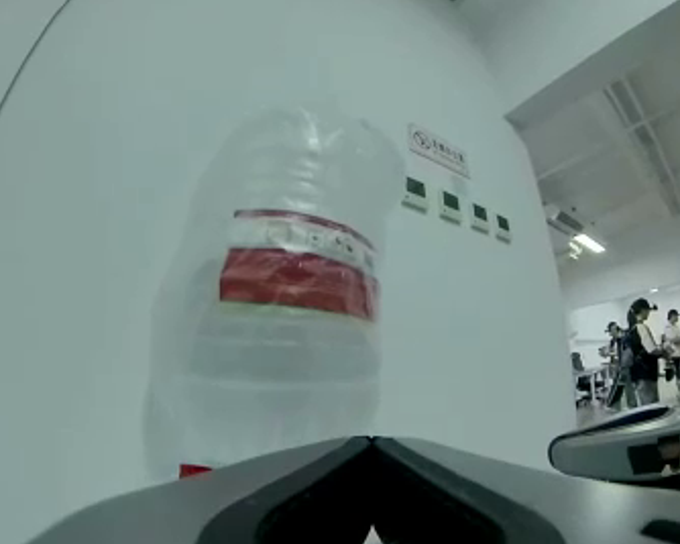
The distance between the camera and pixel (402, 426) comes out to 59 cm.
The distance between the camera and pixel (489, 453) comes out to 68 cm.
The distance between the camera and pixel (249, 157) comes out to 36 cm.
The distance between the camera and pixel (273, 58) comes out to 72 cm.
